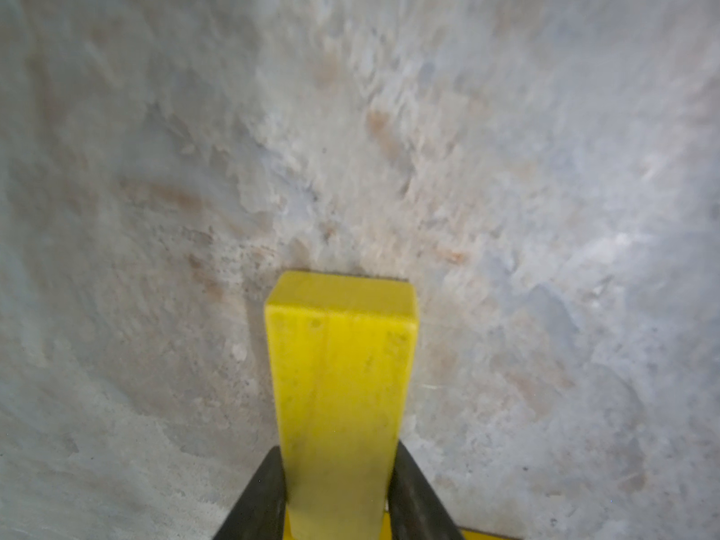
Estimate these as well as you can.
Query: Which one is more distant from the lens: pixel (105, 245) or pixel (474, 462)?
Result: Pixel (474, 462)
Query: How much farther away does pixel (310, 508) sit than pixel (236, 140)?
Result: 2.8 cm
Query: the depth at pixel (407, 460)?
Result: 8.2 cm
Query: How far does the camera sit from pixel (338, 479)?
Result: 7.8 cm
